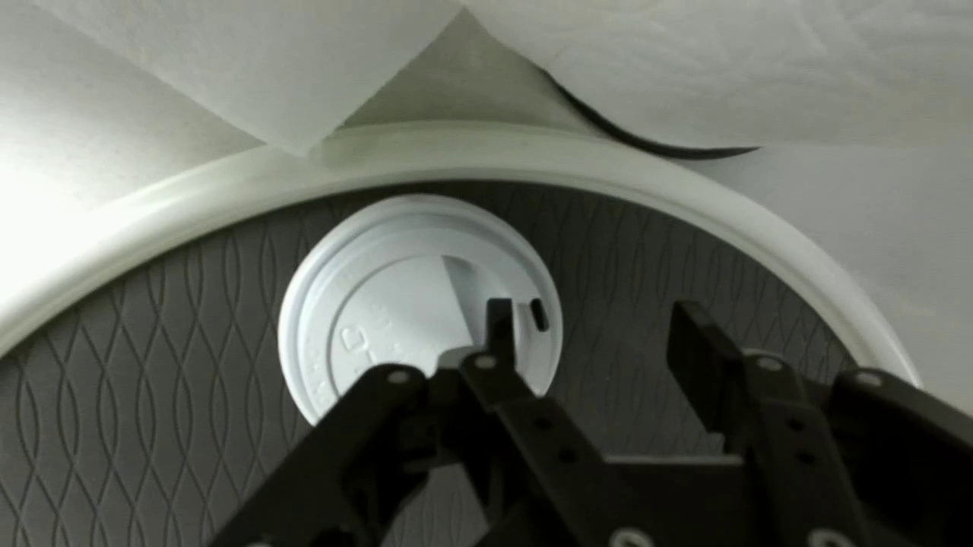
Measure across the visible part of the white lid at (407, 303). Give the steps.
Actual span ≈ 8.4 cm
Edges: (279, 321), (553, 283)
Apparent span = √((553 - 279)² + (321 - 283)²) = 277 px
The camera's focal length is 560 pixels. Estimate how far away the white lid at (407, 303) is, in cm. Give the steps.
Depth = focal length × actual span / apparent span = 560 × 8.4 / 277 = 17.0 cm
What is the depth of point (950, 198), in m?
0.242
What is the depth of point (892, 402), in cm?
10.9
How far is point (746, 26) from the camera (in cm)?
11.3
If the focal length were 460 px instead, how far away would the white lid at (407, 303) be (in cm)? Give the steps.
Depth = focal length × actual span / apparent span = 460 × 8.4 / 277 = 13.9 cm
